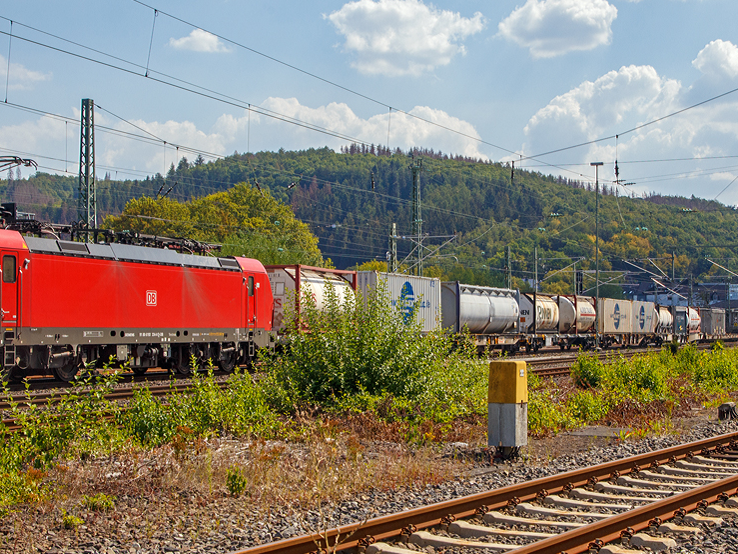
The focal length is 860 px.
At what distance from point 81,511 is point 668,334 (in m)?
56.4

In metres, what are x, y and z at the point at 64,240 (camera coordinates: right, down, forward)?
(-6.86, -0.82, 19.68)

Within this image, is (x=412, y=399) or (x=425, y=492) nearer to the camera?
(x=425, y=492)

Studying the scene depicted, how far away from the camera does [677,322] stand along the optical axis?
2411 inches

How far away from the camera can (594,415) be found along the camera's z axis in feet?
52.2

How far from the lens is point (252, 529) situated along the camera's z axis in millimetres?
7476

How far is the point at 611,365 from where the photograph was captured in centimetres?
2077

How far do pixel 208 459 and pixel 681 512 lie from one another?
16.8ft

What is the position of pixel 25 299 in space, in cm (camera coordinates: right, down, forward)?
(-714, 48, 1818)

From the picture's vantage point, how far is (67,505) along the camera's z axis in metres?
8.27

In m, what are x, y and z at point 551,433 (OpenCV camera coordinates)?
(3.02, 2.58, 13.99)

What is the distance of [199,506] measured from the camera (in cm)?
833

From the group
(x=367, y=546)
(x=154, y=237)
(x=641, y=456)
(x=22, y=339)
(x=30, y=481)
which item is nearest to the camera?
(x=367, y=546)

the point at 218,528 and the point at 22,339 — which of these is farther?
the point at 22,339

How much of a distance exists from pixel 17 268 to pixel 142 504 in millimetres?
11171

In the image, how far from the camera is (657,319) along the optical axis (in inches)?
2243

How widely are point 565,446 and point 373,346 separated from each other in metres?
3.56

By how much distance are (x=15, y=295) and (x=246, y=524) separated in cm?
1214

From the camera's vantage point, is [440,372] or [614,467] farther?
[440,372]

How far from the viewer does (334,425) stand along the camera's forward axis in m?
12.6

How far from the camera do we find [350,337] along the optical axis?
14517mm

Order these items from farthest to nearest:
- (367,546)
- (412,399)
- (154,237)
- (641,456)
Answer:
(154,237) → (412,399) → (641,456) → (367,546)

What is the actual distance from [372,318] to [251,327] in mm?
12175
